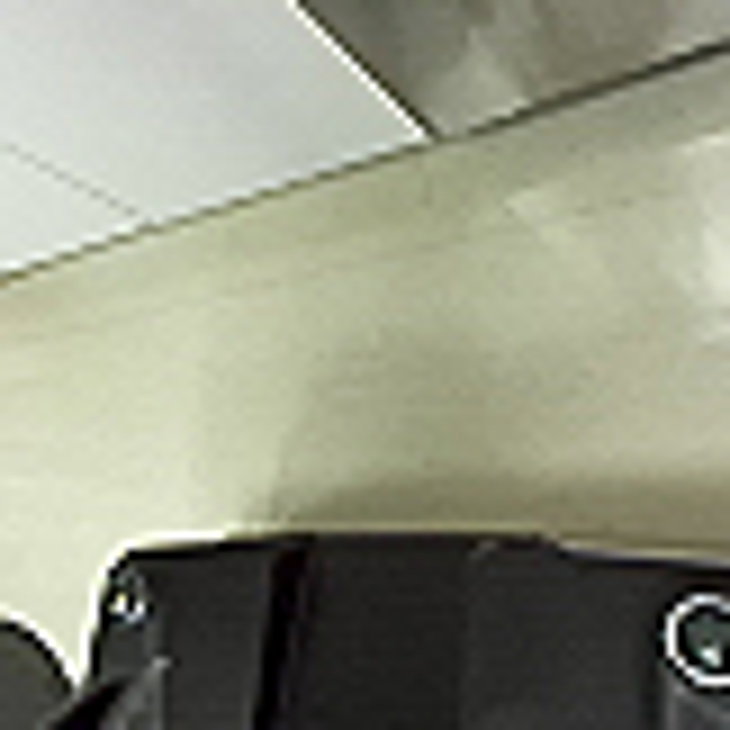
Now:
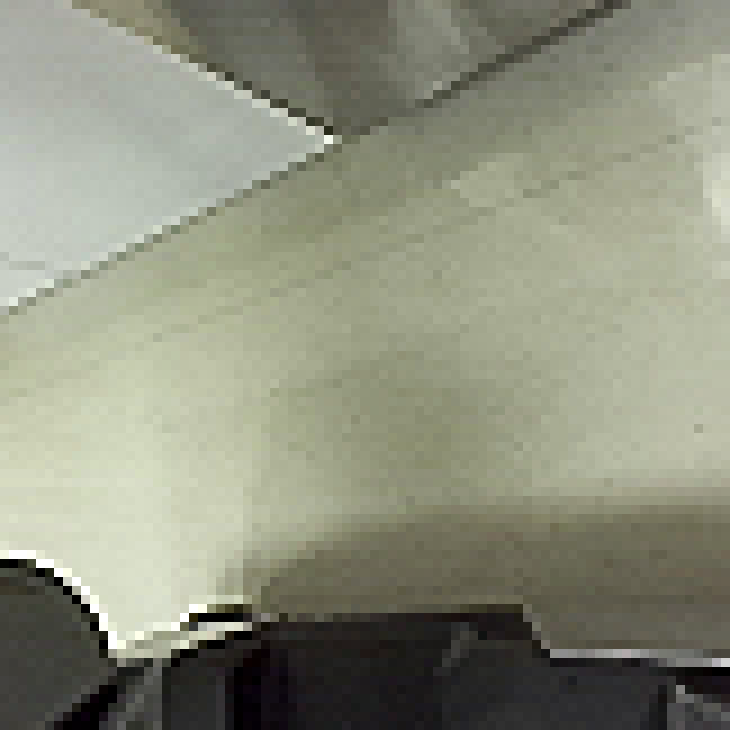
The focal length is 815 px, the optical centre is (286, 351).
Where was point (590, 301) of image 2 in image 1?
[624, 307]
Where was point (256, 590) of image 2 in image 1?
[280, 522]
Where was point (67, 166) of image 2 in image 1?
[192, 116]
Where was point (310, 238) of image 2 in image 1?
[380, 224]
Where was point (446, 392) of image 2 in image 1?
[483, 369]
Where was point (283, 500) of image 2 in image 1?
[316, 449]
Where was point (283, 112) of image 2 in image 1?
[390, 102]
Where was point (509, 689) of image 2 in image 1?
[529, 571]
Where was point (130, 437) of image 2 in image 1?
[177, 380]
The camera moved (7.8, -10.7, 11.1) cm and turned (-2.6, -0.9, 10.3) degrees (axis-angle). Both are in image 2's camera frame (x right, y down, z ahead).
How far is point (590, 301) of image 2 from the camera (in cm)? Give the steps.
In image 1: (624, 307)
Lens distortion: small
Without the rotation = (624, 307) rotated by (2.6, 0.9, -10.3) degrees = (624, 208)
Parallax in y = 208 - 301 = -93 px
Pixels from centre = 208 - 351 = -143 px
Depth = (focal length * move down - pixels from centre * move ahead) / parallax = (815 * (-10.7) - (-143) * 11.1) / (-93) = (-8720.5 - (-1587.3)) / (-93) = -7133.2 / (-93) = 76.7 cm
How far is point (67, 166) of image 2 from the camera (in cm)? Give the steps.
In image 1: (192, 116)
Lens distortion: small
Without the rotation = (192, 116) rotated by (2.6, 0.9, -10.3) degrees = (159, 96)
Parallax in x = 159 - 67 = 92 px
Pixels from centre = 159 - 286 = -127 px
Depth = (focal length * move right - pixels from centre * move ahead) / parallax = (815 * 7.8 - (-127) * 11.1) / 92 = (6357 - (-1409.7)) / 92 = 7766.7 / 92 = 84.4 cm
